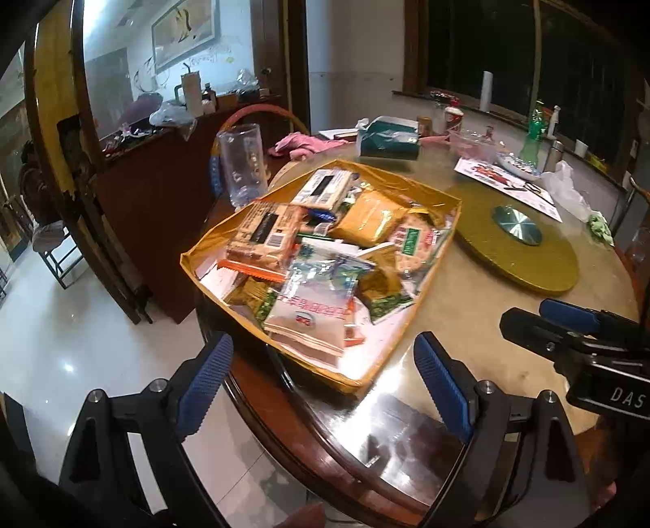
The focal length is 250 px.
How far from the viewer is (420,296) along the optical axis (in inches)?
7.92

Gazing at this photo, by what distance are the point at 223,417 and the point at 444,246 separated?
977mm

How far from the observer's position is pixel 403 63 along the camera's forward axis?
3.948ft

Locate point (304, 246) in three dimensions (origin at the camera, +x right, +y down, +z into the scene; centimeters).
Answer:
(-1.7, -2.0, 22.5)

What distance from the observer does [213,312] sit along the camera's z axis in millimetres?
278

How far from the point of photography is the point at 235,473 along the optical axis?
2.088 ft

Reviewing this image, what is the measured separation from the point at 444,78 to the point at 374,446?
1.94 metres

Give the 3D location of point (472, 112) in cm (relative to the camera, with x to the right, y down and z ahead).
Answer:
(99.7, -103.3, 119.6)

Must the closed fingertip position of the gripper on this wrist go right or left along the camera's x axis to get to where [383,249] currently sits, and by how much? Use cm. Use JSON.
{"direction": "right", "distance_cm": 6.1}

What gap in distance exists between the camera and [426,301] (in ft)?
0.93

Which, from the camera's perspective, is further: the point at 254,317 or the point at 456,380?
the point at 254,317

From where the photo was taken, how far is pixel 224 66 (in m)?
1.00

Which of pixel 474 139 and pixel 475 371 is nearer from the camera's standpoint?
pixel 475 371

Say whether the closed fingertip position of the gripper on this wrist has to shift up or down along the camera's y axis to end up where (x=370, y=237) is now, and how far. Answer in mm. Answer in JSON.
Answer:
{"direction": "up", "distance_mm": 65}

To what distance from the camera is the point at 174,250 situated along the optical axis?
3.522 ft

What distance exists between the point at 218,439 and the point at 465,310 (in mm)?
953

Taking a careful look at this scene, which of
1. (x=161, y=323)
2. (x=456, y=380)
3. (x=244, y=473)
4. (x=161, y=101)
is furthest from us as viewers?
(x=161, y=323)

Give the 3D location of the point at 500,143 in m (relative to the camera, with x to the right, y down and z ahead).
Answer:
(0.681, -0.473, 0.686)

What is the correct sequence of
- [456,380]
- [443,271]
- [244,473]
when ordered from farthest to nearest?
[244,473] > [443,271] > [456,380]

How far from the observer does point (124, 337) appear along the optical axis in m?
1.01

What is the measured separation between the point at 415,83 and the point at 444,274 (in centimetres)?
162.5

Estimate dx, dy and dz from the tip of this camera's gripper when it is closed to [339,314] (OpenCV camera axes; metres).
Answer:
(0.013, 0.000, 0.052)

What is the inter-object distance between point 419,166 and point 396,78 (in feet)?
4.29

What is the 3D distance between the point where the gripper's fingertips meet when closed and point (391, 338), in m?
0.09

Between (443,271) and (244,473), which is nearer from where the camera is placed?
(443,271)

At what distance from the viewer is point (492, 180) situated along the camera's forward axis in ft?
1.63

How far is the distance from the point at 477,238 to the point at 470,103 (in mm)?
1543
